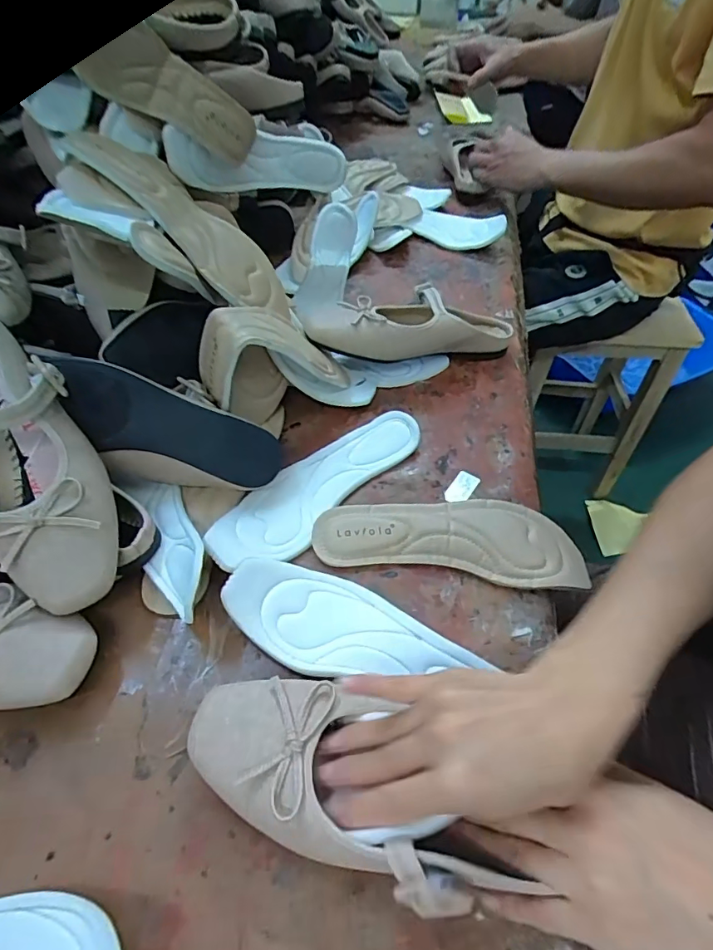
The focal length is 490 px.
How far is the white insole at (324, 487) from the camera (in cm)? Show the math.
Edge pixels: (217, 565), (417, 423)
True size ≈ 22.3 cm
Size in pixels = √((417 − 217)² + (565 − 423)²) = 245 px
Depth = focal length × true size ÷ size in pixels = 490 × 22.3 ÷ 245 = 44.6 cm
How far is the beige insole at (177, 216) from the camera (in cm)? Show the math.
Edge pixels: (90, 132), (292, 323)
True size ≈ 25.8 cm
Size in pixels = √((292 − 90)² + (323 − 132)²) = 278 px
Depth = focal length × true size ÷ size in pixels = 490 × 25.8 ÷ 278 = 45.5 cm
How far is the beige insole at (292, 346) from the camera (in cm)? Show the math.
Edge pixels: (199, 375), (347, 376)
True size ≈ 14.2 cm
Size in pixels = √((347 − 199)² + (376 − 375)²) = 148 px
Depth = focal length × true size ÷ size in pixels = 490 × 14.2 ÷ 148 = 47.0 cm
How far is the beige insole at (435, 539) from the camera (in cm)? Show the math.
Edge pixels: (313, 528), (585, 560)
True size ≈ 23.1 cm
Size in pixels = √((585 − 313)² + (560 − 528)²) = 274 px
Depth = focal length × true size ÷ size in pixels = 490 × 23.1 ÷ 274 = 41.3 cm
